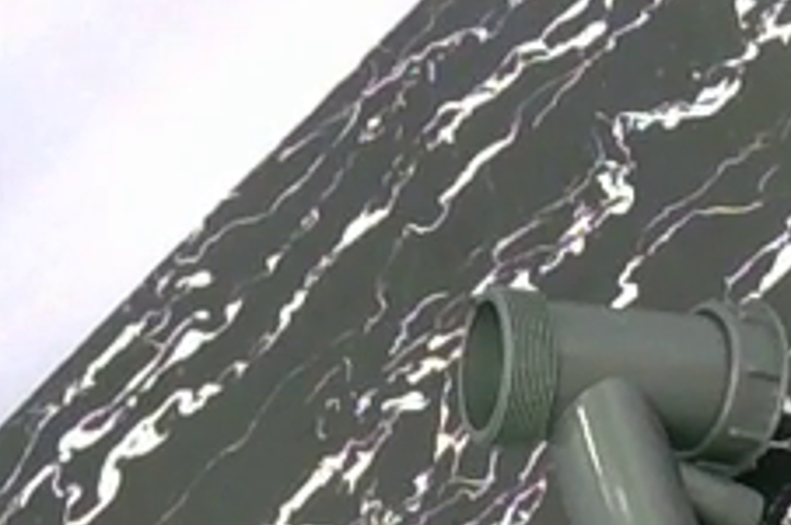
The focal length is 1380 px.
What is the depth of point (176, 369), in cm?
71.0
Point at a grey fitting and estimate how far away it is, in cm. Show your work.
Position in the image: (705, 365)
Edge pixels: (459, 370), (781, 388)
Size in pixels = sqrt((781 - 459)**2 + (388 - 370)**2) = 323 px
Actual size ~ 11.8 cm
Depth = focal length * actual size / size in pixels = 1380 * 11.8 / 323 = 50.4 cm
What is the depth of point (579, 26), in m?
0.751
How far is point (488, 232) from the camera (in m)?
0.678
